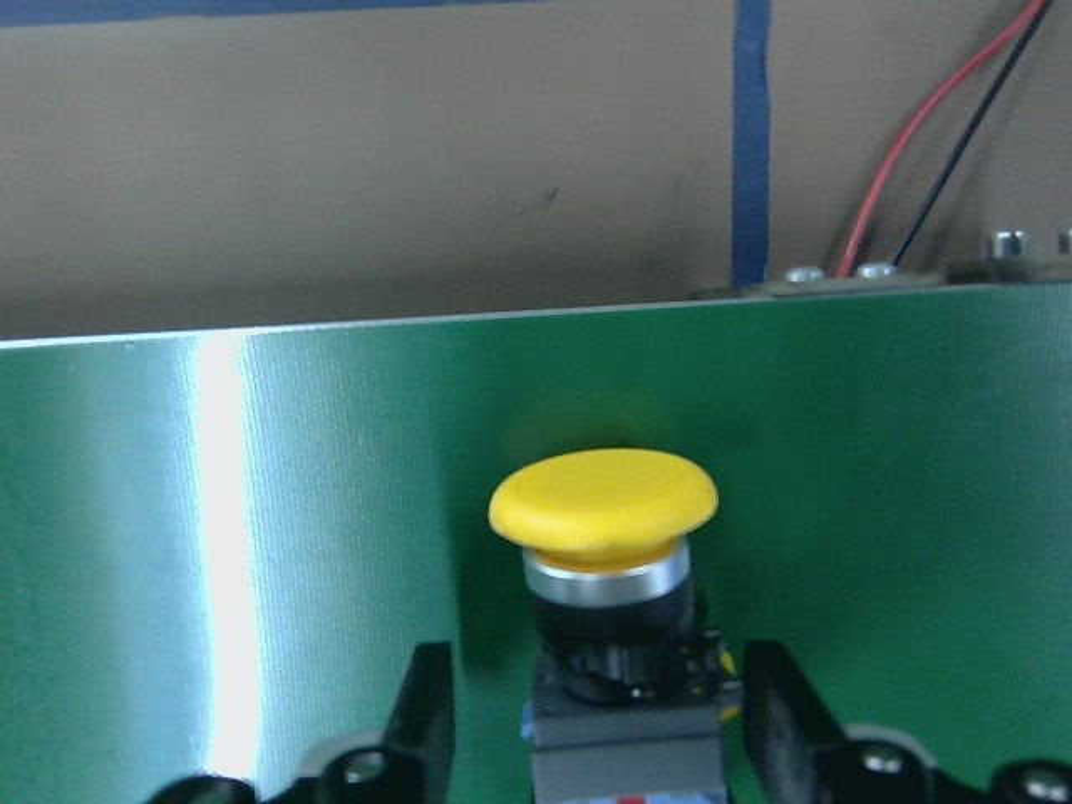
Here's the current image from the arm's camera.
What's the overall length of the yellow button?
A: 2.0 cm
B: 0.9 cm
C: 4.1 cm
C
